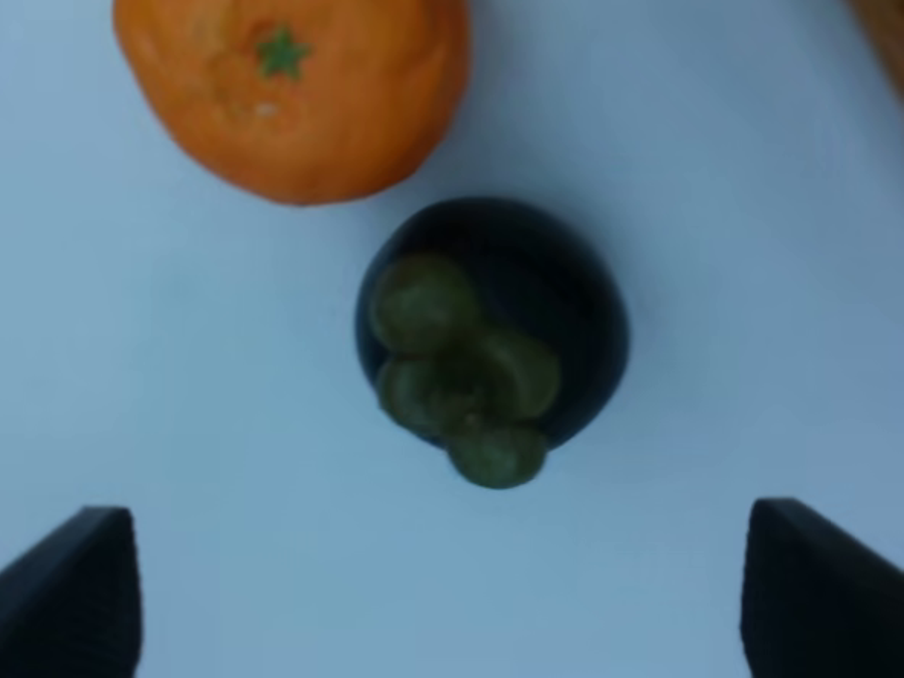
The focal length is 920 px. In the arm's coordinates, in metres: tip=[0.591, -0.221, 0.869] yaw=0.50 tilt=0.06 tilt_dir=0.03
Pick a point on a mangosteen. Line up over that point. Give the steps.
Mangosteen: at (492, 335)
Where the gripper would land: (413, 315)
Error right in the picture: about 0.016 m
Error up in the picture: about -0.003 m
Picture right, in the arm's axes = (cos(yaw), sin(yaw)) = (cos(0.50), sin(0.50)) = (0.878, 0.479)
Picture up, in the arm's axes = (-sin(yaw), cos(yaw)) = (-0.479, 0.878)
Move = error right * picture right + error up * picture up = 0.016 * (0.878, 0.479) + (-0.003) * (-0.479, 0.878) = (0.015, 0.005) m
Target = tip + move = (0.591, -0.221) + (0.015, 0.005) = (0.606, -0.216) m
Length of the move = sqrt(0.015^2 + 0.005^2) = 0.016 m
Already lined up (within 0.02 m)? 0.016 < 0.02, so yes
